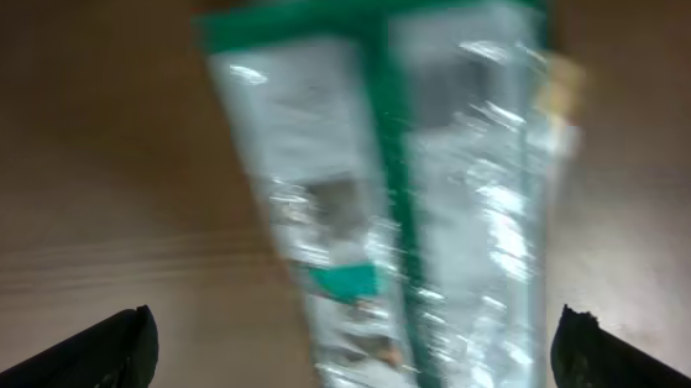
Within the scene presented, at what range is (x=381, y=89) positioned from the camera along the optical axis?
0.168 metres

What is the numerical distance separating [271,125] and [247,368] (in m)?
0.224

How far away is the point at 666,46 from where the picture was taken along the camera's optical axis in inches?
7.76

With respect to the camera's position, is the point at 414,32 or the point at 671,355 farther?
the point at 671,355

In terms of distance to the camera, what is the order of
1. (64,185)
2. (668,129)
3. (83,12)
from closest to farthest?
(668,129)
(83,12)
(64,185)

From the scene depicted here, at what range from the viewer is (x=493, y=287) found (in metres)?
0.218

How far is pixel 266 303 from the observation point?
0.968 ft

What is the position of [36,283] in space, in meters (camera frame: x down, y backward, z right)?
(0.074, -0.330, -0.256)

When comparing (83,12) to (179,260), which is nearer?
(83,12)

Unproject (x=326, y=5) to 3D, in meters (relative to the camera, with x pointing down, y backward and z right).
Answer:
(-0.077, -0.163, -0.008)

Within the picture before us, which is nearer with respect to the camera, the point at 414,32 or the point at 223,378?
the point at 414,32

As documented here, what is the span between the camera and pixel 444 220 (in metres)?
0.191

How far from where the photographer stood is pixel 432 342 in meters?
0.235

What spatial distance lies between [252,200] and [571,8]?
213 millimetres

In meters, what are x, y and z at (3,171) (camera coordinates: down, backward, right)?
(-0.017, -0.296, -0.256)

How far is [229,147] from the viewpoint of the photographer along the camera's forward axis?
25.8 centimetres

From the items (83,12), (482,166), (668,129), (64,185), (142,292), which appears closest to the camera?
(482,166)

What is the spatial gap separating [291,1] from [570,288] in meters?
0.230

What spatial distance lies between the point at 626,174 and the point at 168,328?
33.5 cm

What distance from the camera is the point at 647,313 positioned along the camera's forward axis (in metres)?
0.246

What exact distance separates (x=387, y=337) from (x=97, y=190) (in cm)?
22.8

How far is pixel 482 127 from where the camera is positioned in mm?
169

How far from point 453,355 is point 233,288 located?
0.523 feet
